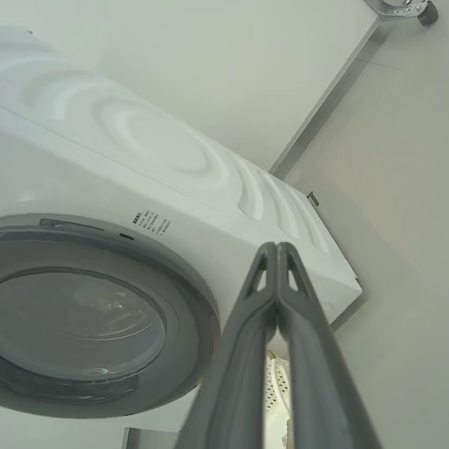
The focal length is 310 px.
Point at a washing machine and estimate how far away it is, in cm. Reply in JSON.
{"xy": [70, 222], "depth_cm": 41.2}
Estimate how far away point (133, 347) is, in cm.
62.8
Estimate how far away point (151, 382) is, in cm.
59.9
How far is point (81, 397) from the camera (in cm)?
60.7
